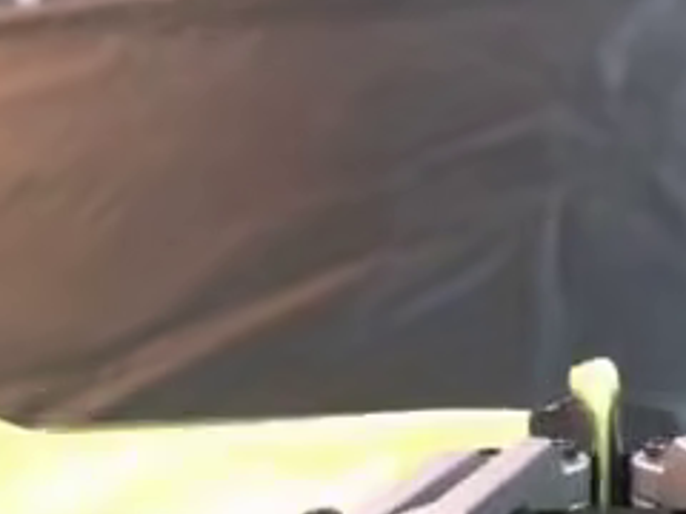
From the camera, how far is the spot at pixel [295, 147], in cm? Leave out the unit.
43.3
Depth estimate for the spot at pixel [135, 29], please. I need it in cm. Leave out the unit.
58.0
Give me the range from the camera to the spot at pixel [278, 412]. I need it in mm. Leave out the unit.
314
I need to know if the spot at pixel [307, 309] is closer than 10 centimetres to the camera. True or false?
false
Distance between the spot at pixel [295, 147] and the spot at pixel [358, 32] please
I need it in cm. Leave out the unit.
9.9
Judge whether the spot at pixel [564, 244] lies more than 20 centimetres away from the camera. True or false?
true
